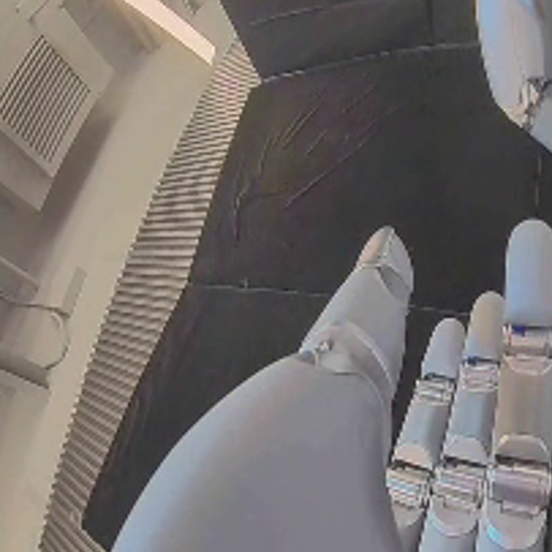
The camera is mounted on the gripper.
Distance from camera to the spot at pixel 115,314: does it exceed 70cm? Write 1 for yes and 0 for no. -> 1
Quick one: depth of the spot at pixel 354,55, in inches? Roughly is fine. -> Approximately 53in
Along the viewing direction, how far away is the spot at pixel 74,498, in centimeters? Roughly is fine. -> Approximately 116cm
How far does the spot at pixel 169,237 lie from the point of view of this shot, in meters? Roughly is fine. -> Approximately 1.46m
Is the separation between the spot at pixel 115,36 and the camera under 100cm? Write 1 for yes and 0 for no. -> 0
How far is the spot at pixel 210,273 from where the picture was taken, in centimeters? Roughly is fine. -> Approximately 120cm
